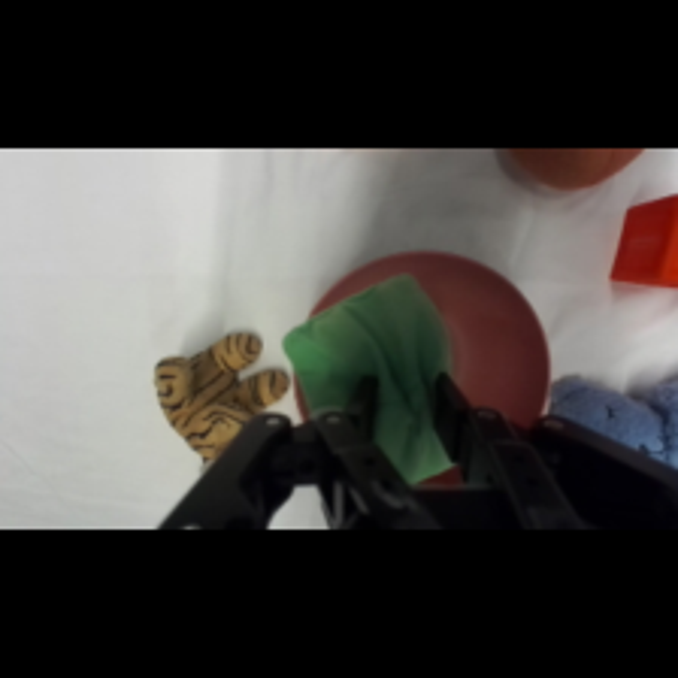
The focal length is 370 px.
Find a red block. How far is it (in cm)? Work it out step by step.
Position in the image: (649, 249)
Endpoints: (644, 204), (644, 283)
Span in the image = 283 - 204 = 79 px
Physical span ~ 5.8 cm
Depth = focal length * physical span / span in the image = 370 * 5.8 / 79 = 27.2 cm
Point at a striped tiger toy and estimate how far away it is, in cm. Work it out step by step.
Position in the image: (204, 398)
Endpoints: (174, 424), (260, 342)
Span in the image = sqrt((260 - 174)**2 + (424 - 342)**2) = 119 px
Physical span ~ 9.0 cm
Depth = focal length * physical span / span in the image = 370 * 9.0 / 119 = 28.0 cm
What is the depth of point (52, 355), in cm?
33.2
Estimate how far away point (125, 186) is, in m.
0.303
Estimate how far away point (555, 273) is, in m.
0.296
